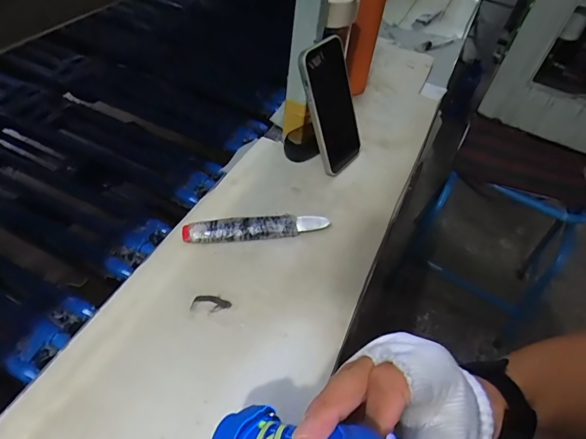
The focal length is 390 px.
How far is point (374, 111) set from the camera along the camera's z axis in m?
0.68

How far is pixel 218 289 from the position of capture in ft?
1.32

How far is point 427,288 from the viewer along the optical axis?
56.02 inches

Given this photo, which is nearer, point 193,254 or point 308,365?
point 308,365

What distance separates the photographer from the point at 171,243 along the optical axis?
43.1cm

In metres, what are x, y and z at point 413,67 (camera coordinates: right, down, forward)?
(0.238, -0.301, 0.780)

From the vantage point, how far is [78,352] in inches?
13.77

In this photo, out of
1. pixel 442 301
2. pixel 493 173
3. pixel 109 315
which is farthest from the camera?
pixel 442 301

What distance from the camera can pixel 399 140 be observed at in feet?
1.99

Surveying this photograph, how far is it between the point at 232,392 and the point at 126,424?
8.6 cm

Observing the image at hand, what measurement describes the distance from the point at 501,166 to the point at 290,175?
75.7 cm

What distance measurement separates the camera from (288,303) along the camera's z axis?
399 millimetres

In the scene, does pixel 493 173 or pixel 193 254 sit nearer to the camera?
pixel 193 254

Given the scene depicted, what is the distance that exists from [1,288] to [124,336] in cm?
20.3

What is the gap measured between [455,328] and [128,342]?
1.13m

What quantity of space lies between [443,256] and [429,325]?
1.799 ft

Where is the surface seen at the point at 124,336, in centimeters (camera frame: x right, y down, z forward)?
(-15.7, 10.9, 36.6)

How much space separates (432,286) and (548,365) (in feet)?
3.73

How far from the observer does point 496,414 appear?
28.2cm

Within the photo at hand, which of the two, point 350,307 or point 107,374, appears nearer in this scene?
point 107,374

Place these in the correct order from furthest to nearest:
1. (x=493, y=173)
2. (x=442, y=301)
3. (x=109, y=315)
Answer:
(x=442, y=301) > (x=493, y=173) > (x=109, y=315)

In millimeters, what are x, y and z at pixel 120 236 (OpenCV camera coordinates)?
(-227, 23, 520)

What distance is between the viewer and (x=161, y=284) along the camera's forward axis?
1.327 feet
